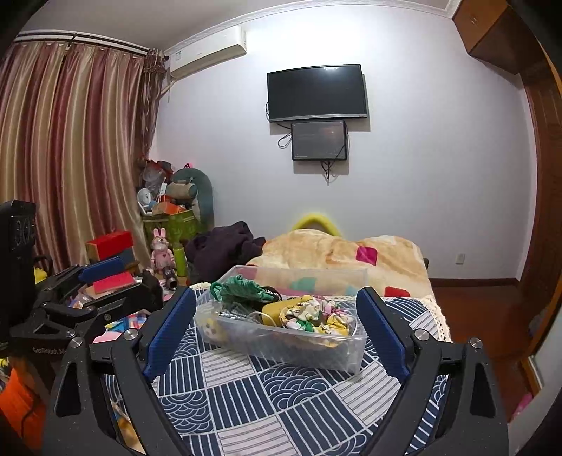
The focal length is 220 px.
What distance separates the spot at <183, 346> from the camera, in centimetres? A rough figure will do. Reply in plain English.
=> The image puts the spot at <183, 346> at a depth of 31 centimeters.
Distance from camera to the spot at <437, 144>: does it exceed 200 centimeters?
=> nope
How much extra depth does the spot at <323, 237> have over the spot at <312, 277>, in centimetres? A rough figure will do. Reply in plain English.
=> How much farther the spot at <323, 237> is than the spot at <312, 277> from the camera: 54 centimeters.
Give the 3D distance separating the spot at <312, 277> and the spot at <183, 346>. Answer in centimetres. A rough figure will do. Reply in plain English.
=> Measured in 3D, the distance from the spot at <312, 277> to the spot at <183, 346> is 26 centimeters.
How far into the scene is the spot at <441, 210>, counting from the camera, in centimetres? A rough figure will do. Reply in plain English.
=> The image puts the spot at <441, 210> at a depth of 128 centimeters.
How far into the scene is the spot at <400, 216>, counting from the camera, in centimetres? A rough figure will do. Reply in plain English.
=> The image puts the spot at <400, 216> at a depth of 142 centimeters.
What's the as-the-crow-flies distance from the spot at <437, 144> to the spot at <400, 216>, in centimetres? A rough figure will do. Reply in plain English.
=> Going straight from the spot at <437, 144> to the spot at <400, 216> covers 64 centimeters.
